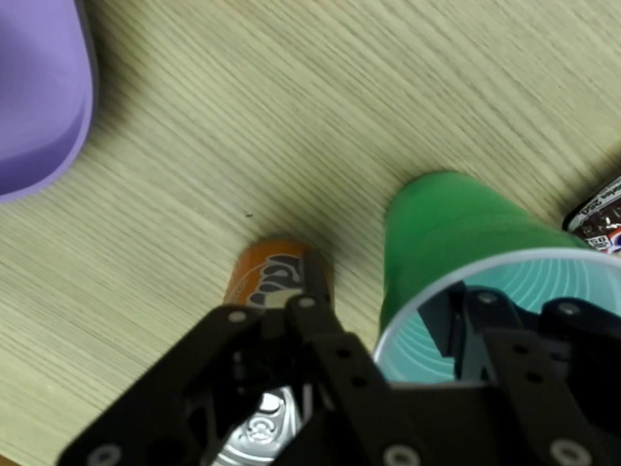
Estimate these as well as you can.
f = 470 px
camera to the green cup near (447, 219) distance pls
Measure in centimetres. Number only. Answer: 17.9
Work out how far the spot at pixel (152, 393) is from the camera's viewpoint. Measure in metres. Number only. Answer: 0.091
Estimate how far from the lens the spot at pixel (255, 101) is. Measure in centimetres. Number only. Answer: 22.6
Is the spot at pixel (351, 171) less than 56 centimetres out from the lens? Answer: Yes
